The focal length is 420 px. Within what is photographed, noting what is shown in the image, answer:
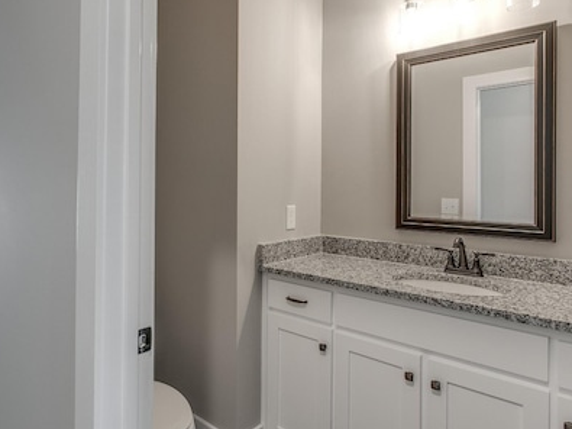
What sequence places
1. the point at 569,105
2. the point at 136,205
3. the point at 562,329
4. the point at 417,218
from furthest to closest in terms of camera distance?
1. the point at 417,218
2. the point at 569,105
3. the point at 562,329
4. the point at 136,205

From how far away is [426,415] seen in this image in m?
1.66

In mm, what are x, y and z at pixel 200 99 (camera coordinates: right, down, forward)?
(-446, -595, 2072)

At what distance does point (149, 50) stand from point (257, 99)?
1.11 metres

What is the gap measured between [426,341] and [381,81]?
1.32m

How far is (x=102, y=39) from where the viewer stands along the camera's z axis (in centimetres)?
85

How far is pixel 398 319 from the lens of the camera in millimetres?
1712

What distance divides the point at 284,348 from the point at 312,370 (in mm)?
167

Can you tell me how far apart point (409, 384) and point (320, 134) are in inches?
54.4

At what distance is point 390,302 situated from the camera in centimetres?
173

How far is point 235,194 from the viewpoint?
6.39 ft

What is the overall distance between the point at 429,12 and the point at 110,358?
6.92 feet

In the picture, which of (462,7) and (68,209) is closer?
(68,209)

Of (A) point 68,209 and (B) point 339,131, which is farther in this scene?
(B) point 339,131

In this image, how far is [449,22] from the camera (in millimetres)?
2088

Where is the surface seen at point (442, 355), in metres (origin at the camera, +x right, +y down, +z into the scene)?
(0.54, 0.50, 1.63)

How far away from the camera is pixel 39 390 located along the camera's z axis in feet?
3.52

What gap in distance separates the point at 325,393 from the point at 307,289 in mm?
444

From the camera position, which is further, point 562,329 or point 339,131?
point 339,131

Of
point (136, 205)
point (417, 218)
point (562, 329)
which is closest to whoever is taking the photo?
point (136, 205)

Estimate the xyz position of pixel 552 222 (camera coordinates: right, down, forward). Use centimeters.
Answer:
(107, 2, 190)

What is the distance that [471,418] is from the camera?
1.57 metres

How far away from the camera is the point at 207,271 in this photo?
2.09 meters
